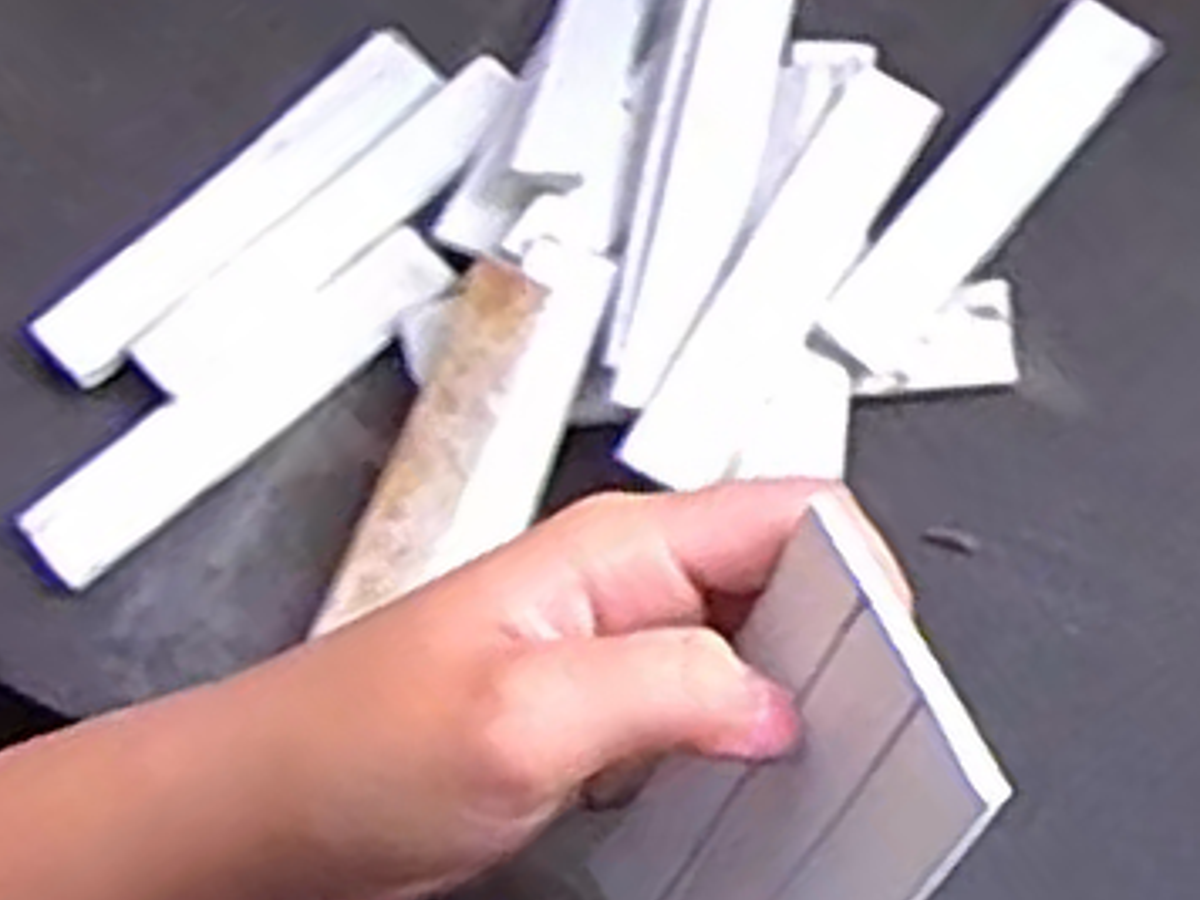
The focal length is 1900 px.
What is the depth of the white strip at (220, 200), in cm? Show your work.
Endpoints: (51, 366), (419, 54)
Real size ≈ 11.3 cm
Size in the image = √((419 - 51)² + (366 - 54)²) = 482 px
Distance from the camera = focal length · real size / size in the image = 1900 · 11.3 / 482 = 44.5 cm
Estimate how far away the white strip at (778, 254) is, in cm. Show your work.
Endpoints: (900, 81), (656, 484)
Real size ≈ 10.6 cm
Size in the image = √((900 - 656)² + (484 - 81)²) = 471 px
Distance from the camera = focal length · real size / size in the image = 1900 · 10.6 / 471 = 42.8 cm
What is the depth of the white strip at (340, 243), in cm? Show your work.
Endpoints: (150, 382), (513, 81)
Real size ≈ 11.0 cm
Size in the image = √((513 - 150)² + (382 - 81)²) = 472 px
Distance from the camera = focal length · real size / size in the image = 1900 · 11.0 / 472 = 44.3 cm
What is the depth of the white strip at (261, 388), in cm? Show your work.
Endpoints: (39, 566), (436, 253)
Real size ≈ 11.5 cm
Size in the image = √((436 - 39)² + (566 - 253)²) = 506 px
Distance from the camera = focal length · real size / size in the image = 1900 · 11.5 / 506 = 43.2 cm
